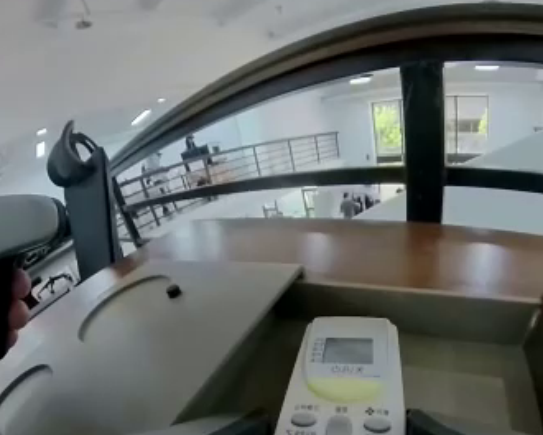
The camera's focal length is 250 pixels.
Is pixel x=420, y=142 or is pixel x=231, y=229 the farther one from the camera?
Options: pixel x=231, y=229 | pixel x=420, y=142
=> pixel x=231, y=229
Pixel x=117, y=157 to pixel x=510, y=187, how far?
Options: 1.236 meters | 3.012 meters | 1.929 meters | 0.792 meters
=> 1.236 meters
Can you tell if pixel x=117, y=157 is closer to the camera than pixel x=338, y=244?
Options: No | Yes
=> No
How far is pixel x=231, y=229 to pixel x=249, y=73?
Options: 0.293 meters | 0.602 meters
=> 0.293 meters
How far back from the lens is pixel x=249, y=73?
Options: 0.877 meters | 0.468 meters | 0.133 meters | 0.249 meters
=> 0.468 meters
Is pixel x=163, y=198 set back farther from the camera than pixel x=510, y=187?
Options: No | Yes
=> Yes
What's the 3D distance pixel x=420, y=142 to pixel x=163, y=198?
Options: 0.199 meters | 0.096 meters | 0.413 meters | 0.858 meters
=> 0.858 meters
